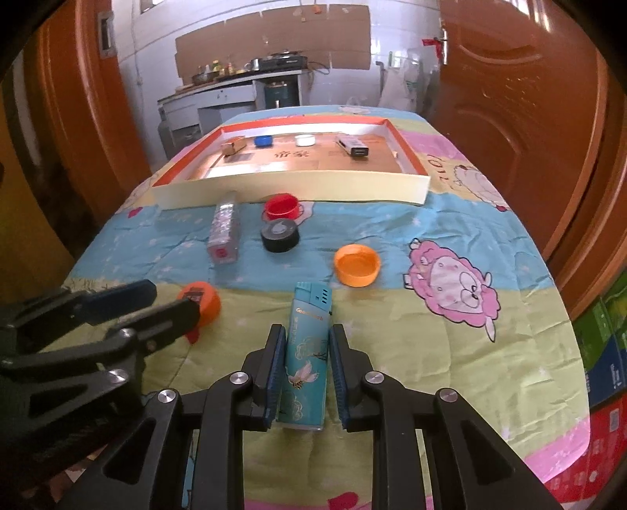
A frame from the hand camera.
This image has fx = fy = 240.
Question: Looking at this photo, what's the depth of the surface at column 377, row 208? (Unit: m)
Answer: 0.210

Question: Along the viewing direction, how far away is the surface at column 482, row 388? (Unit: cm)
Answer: 10.1

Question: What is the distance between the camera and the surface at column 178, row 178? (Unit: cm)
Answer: 27.5

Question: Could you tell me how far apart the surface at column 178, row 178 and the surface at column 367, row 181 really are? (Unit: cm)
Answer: 24.2

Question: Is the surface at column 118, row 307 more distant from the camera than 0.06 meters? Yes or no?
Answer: Yes.

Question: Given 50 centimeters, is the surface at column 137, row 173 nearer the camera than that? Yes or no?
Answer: Yes.

